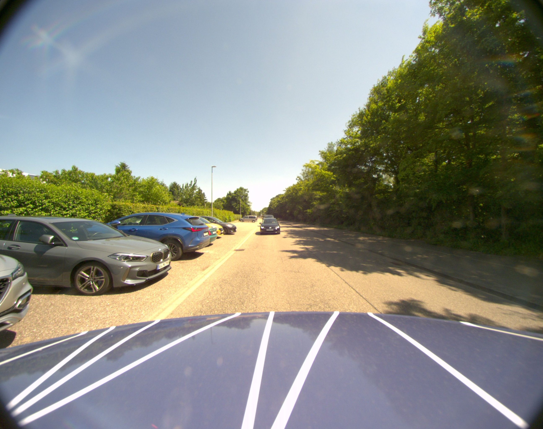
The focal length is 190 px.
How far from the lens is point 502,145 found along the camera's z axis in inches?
268

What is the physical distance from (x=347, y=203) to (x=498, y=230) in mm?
11851

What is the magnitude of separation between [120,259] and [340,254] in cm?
789

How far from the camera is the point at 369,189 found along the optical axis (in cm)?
1993

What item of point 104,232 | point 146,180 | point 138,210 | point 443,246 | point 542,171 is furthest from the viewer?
point 146,180

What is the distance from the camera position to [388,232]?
14793 mm

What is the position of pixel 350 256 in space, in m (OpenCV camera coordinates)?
(3.44, 1.73, 8.38)

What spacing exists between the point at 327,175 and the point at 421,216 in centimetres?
1719

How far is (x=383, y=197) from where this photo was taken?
64.9 ft

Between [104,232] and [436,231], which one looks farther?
[436,231]

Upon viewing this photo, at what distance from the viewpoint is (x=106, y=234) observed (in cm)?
494

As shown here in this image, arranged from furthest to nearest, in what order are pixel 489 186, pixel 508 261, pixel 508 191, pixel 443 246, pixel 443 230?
pixel 443 230, pixel 443 246, pixel 489 186, pixel 508 191, pixel 508 261

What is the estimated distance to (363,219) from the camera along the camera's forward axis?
71.4ft

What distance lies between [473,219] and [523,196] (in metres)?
3.80

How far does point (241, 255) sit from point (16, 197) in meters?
7.74

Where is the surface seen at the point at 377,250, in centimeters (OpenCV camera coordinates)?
(532, 172, 966)

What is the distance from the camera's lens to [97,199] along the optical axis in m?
9.13

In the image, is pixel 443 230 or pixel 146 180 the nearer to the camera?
pixel 443 230

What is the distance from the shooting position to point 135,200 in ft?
42.7

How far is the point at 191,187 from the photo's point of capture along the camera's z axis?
94.2ft

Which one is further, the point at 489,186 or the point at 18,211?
the point at 489,186

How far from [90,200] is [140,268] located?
7.80 m

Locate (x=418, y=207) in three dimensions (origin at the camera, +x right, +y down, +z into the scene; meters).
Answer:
(9.22, -0.58, 12.01)
